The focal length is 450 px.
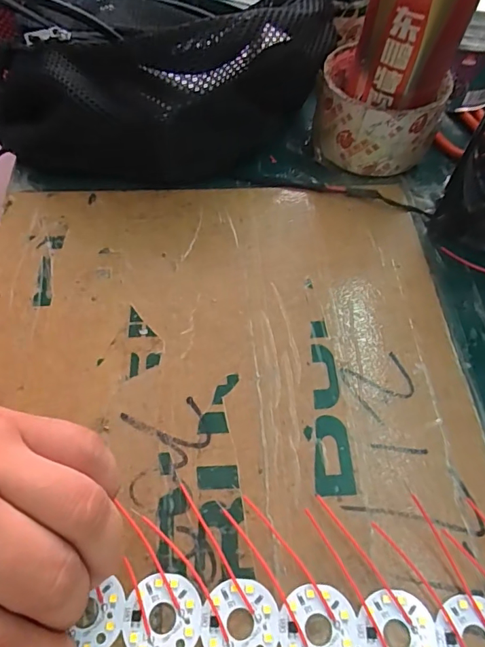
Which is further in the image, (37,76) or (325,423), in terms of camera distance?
(37,76)

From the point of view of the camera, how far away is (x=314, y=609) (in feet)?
0.592

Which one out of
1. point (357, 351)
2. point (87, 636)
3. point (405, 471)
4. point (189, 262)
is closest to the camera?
point (87, 636)

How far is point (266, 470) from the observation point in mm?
208

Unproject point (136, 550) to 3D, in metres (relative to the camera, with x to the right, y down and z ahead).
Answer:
(-0.045, 0.095, 0.190)

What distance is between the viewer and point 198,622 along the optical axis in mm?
177

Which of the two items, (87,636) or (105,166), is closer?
(87,636)

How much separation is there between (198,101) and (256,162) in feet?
0.208

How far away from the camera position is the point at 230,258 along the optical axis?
270mm

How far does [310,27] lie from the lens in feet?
0.954

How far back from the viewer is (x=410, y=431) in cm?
21.8

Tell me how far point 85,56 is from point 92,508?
0.262 m

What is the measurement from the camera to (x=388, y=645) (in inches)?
6.87

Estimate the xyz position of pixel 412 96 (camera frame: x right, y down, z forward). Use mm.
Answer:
(104, -138, 274)

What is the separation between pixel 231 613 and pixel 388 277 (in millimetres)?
190

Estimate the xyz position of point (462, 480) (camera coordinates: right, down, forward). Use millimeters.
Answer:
(102, 72, 208)

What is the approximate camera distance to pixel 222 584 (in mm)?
184

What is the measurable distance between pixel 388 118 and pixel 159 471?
0.793 ft

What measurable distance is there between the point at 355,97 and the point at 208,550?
0.892 feet

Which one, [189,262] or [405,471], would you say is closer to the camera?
[405,471]

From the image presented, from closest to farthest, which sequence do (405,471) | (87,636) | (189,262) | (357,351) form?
(87,636)
(405,471)
(357,351)
(189,262)

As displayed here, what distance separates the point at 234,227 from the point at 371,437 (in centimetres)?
15.0

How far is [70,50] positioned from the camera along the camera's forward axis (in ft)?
0.921
